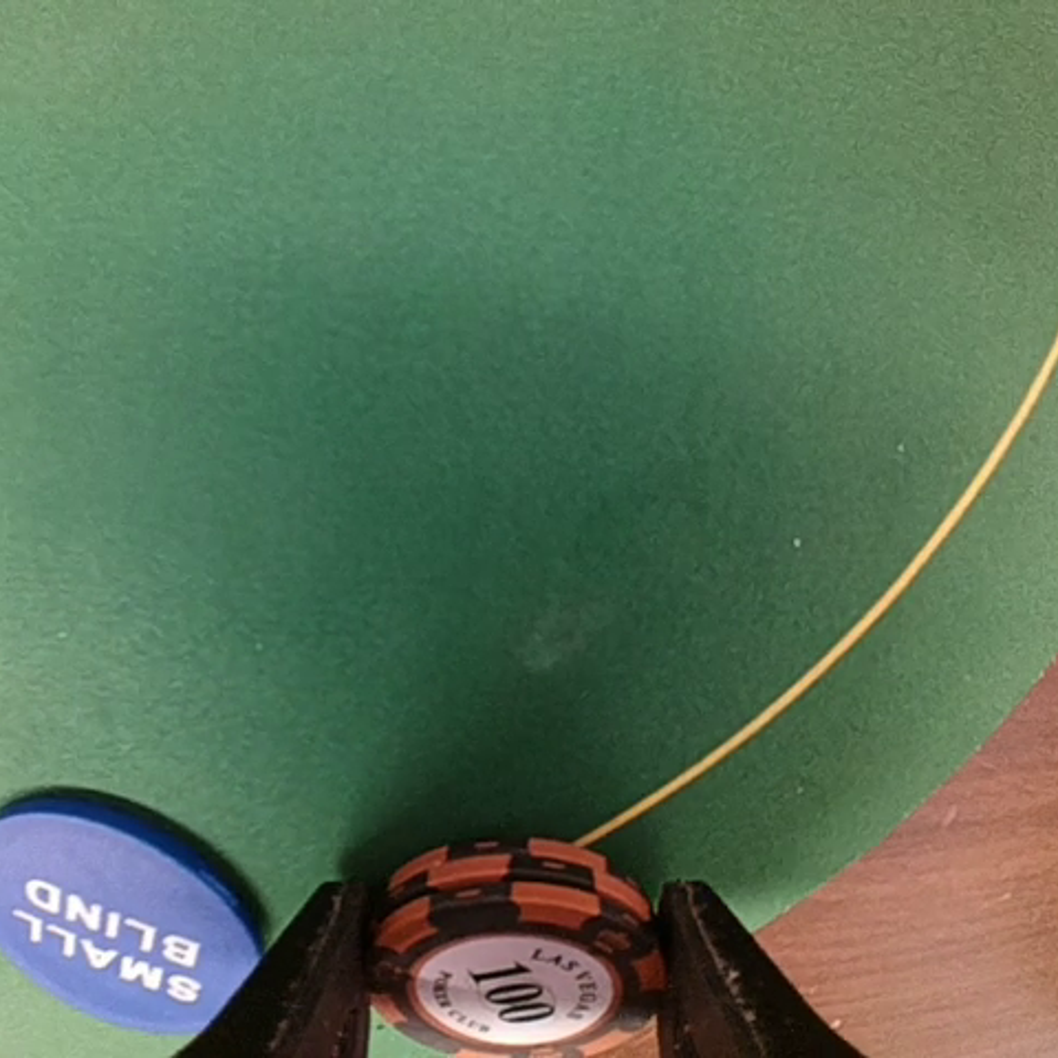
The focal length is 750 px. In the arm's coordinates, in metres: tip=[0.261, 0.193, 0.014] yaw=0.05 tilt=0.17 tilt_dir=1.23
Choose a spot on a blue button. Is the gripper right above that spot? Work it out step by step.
Blue button: pixel (111, 913)
Where the gripper would land: (514, 924)
Error right in the image ≈ -0.058 m
Error up in the image ≈ 0.001 m
Image right, in the arm's axes = (cos(yaw), sin(yaw)) = (cos(0.05), sin(0.05)) = (0.999, 0.050)
Image up, in the arm's axes = (-sin(yaw), cos(yaw)) = (-0.050, 0.999)
Move = error right × image right + error up × image up = -0.058 × (0.999, 0.050) + 0.001 × (-0.050, 0.999) = (-0.058, -0.002) m
Target = tip + move = (0.261, 0.193) + (-0.058, -0.002) = (0.203, 0.191) m
Length of the move = √((-0.058)² + (-0.002)²) = 0.058 m
Lined up (within 0.02 m)? 0.058 ≥ 0.02, so no
